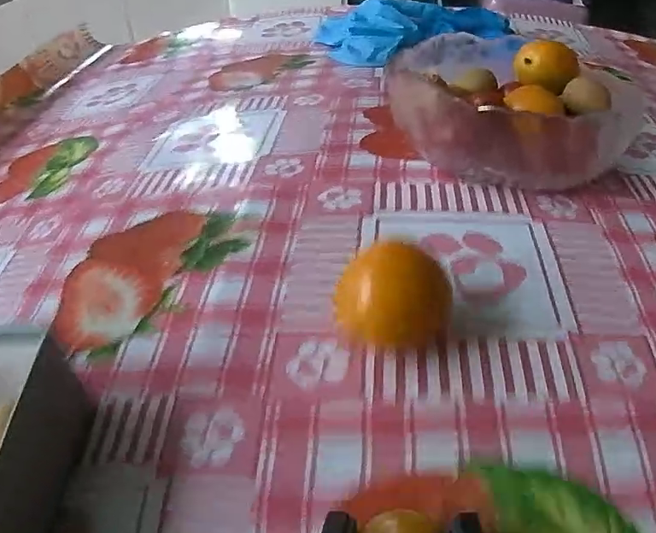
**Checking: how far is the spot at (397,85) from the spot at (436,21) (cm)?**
22.7cm.

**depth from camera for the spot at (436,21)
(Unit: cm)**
40.6cm.

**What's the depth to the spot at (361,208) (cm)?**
22.5cm.

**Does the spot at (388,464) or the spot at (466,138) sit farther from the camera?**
The spot at (466,138).

